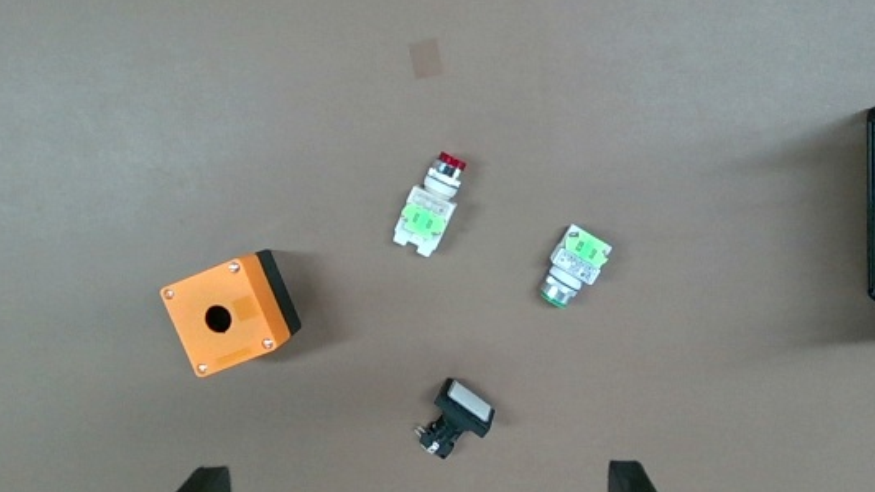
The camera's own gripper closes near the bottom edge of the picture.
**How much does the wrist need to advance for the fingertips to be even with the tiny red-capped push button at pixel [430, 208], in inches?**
It's 13.7 in.

